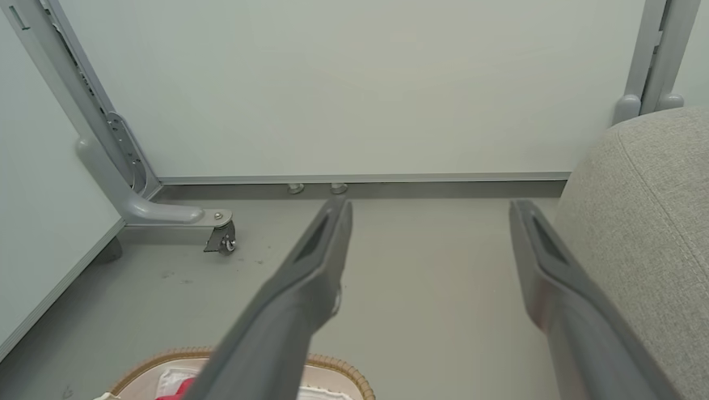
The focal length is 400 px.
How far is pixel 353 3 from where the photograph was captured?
0.60 metres

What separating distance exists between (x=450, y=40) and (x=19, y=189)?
2.240 feet

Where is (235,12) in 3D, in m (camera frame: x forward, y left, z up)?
(0.652, 0.191, 0.303)

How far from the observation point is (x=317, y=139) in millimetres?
777

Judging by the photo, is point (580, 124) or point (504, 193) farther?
point (504, 193)

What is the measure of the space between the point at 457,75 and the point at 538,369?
1.513 feet

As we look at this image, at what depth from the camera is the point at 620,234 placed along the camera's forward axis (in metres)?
0.30

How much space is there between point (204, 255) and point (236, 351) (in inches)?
31.68

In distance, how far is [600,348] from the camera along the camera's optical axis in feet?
0.20

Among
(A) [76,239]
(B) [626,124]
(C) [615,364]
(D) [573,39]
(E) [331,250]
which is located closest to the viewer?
(C) [615,364]

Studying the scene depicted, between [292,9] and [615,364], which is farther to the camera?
[292,9]

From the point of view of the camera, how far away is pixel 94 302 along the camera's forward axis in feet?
2.57

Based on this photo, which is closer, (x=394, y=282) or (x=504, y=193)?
(x=394, y=282)

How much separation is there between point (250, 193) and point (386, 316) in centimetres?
48.7

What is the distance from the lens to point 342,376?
42.3 cm

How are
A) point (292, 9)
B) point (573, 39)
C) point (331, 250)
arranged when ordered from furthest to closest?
1. point (292, 9)
2. point (573, 39)
3. point (331, 250)

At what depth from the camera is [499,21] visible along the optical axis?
1.859ft

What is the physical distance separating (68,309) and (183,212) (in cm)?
25.5

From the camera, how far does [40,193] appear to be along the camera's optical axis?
0.67 metres

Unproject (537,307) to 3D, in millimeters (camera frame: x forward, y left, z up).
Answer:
(82, -39, -23)

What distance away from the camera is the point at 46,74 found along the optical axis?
2.179 feet

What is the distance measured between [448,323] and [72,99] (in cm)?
71.2

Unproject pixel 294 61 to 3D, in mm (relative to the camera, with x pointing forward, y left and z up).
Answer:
(684, 101, 237)
